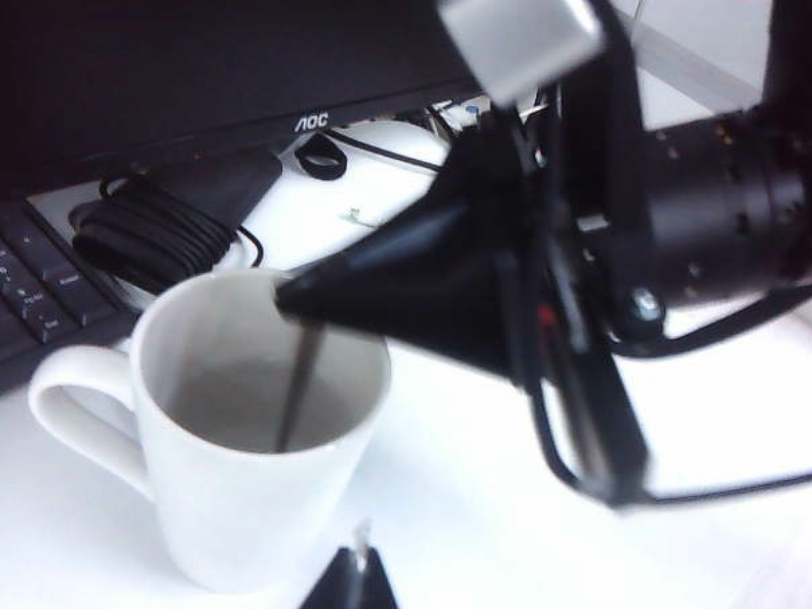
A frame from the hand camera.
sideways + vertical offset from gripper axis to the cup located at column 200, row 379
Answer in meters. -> left by 0.074 meters, down by 0.050 meters
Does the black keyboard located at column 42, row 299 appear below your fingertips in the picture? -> no
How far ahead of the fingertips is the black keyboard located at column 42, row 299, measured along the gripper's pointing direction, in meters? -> ~0.202 meters
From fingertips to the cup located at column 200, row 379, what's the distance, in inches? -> ~6.1 inches
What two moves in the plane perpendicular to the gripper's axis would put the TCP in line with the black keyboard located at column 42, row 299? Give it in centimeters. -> left by 17.8 centimeters, down by 5.6 centimeters
